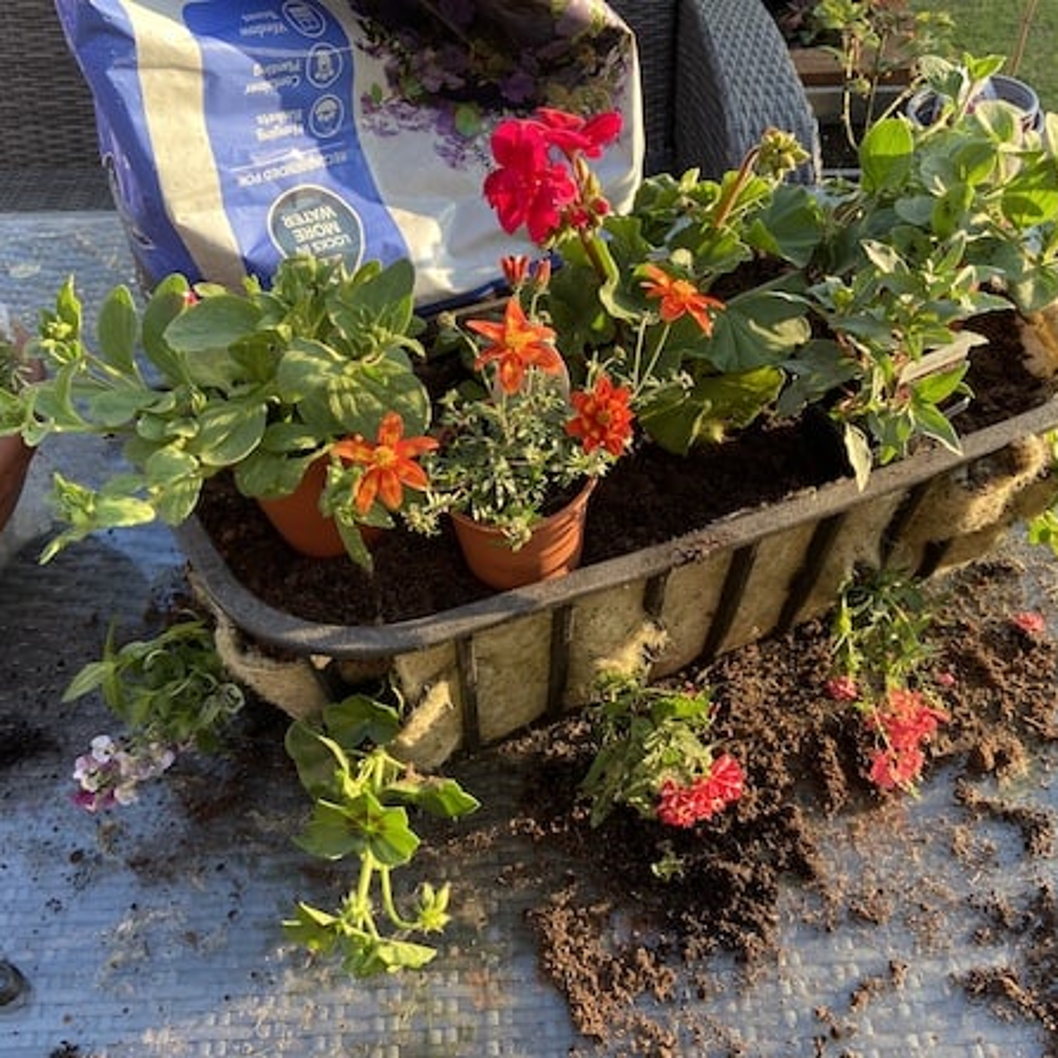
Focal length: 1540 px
Q1. Determine whether the trailing plant at (226,390) is positioned at a distance of less than 200 cm from the camera.
A1. Yes.

Q2. If I'm looking through this camera, how far away is the small terracotta pot at (534,551)?
A2. 89.9 cm.

Q3. The leafy plant in trough at (368,836) is how far from the trailing plant at (226,390)?
A3. 27.2 cm.

Q4. How far is the leafy plant in trough at (368,836) from where the picture was taken?
A4. 90.8 cm.

Q5. distance camera the garden trough planter
A5. 96.7 cm.

Q6. Estimate, in the real 3D scene, the distance from the spot at pixel (413,138) to the garden trough planter at (655,584).
A6. 35.0 cm.

Q7. Is the spot at pixel (167,485) at less than 50 cm from the camera?
A7. No.

Q8. From the camera, how far is the spot at pixel (722,855)?
A8. 102.6 cm.

